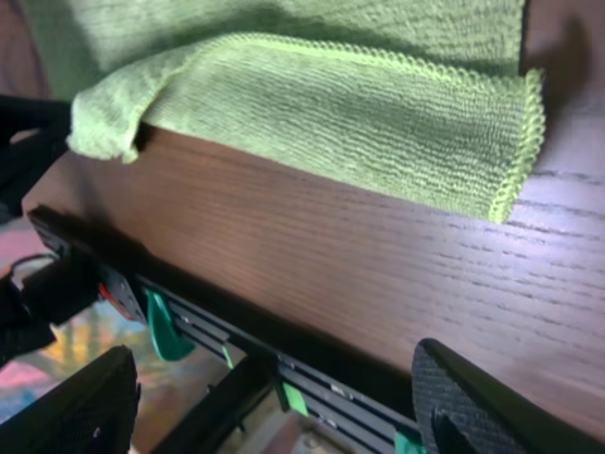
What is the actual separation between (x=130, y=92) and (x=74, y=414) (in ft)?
0.54

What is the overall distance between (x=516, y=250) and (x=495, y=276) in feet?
0.05

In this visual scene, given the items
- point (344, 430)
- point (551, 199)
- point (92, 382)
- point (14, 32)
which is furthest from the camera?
point (14, 32)

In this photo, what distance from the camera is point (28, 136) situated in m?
0.24

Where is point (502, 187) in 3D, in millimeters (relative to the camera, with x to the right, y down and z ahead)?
(53, -11, 113)

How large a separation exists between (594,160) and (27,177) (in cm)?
28.2

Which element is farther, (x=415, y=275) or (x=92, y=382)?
(x=415, y=275)

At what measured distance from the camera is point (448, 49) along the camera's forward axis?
0.12 meters

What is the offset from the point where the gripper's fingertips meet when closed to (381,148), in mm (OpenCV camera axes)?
(34, -60, 39)

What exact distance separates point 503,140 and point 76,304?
0.41 metres

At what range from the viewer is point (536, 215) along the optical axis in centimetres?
13.4

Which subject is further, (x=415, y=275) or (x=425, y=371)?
(x=415, y=275)

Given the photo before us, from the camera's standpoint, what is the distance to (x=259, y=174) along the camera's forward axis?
0.682ft

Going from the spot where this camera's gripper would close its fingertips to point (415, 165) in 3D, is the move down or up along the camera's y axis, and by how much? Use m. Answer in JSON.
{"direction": "up", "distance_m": 0.053}

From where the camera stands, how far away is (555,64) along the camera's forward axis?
0.11 m

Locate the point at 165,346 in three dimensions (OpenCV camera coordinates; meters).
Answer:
(-0.122, 0.106, 0.354)

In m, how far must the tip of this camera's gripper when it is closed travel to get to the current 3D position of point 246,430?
0.21

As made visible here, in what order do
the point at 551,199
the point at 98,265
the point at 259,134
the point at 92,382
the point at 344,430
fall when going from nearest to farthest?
the point at 92,382
the point at 551,199
the point at 259,134
the point at 344,430
the point at 98,265

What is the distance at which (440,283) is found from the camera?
172mm

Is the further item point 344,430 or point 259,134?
point 344,430

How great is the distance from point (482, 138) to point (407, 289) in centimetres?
8.5

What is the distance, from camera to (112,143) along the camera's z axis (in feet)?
0.72

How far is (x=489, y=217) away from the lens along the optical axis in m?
0.12

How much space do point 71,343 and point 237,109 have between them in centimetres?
137.5

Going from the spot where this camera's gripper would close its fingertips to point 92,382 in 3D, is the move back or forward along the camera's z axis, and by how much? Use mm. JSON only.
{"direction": "back", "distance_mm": 23}

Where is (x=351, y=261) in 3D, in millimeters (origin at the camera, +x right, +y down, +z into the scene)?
(23, 17, 199)

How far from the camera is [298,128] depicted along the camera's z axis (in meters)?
0.15
